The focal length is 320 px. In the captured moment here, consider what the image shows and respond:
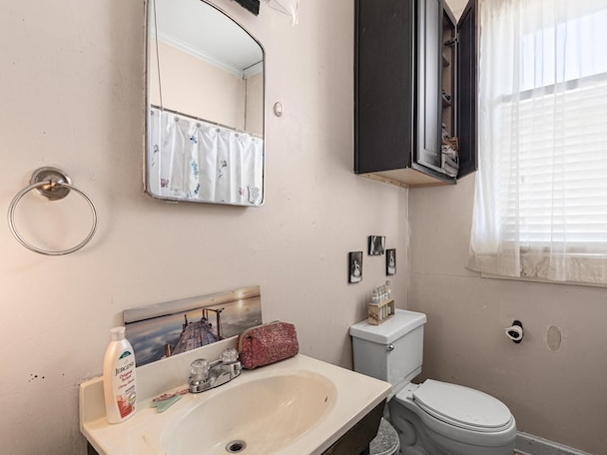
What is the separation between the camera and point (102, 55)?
0.80m

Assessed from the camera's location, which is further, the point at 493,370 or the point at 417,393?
the point at 493,370

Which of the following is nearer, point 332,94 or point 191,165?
point 191,165

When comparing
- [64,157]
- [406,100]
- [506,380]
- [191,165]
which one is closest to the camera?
[64,157]

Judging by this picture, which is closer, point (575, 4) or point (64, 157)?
point (64, 157)

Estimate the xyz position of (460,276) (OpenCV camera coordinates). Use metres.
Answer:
(0.95, 0.30, 1.92)

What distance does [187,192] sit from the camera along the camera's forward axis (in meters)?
0.93

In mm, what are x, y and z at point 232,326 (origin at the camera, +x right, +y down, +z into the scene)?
(-234, 326, 1057)

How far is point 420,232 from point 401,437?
1155 mm

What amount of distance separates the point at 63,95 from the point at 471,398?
1.84 meters

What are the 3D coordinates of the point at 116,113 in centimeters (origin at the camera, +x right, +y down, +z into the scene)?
(-47, -29, 82)

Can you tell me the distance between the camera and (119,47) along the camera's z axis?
0.82 meters

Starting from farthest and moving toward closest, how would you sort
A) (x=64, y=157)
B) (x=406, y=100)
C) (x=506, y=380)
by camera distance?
(x=506, y=380) > (x=406, y=100) > (x=64, y=157)

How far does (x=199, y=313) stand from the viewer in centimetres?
97

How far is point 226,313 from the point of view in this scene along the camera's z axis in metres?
1.04

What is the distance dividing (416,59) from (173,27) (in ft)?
3.35

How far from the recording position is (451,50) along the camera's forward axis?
5.95 feet

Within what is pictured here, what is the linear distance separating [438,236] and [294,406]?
1.44 meters

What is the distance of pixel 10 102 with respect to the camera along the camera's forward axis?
0.67 meters

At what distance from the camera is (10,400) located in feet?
2.20

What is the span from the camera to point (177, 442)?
0.73m

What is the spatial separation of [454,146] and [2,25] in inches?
73.4

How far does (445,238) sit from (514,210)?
0.41m
